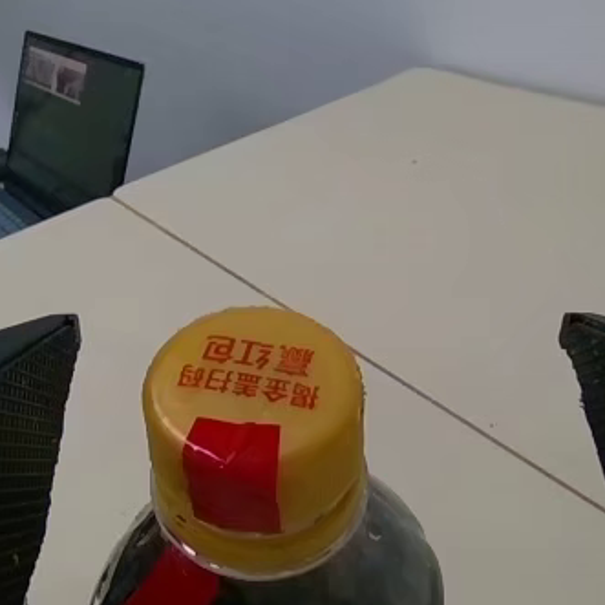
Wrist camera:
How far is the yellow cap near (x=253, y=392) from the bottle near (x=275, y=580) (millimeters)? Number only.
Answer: 28
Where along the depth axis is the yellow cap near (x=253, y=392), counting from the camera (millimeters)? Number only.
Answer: 89
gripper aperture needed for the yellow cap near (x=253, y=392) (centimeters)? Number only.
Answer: 2.6
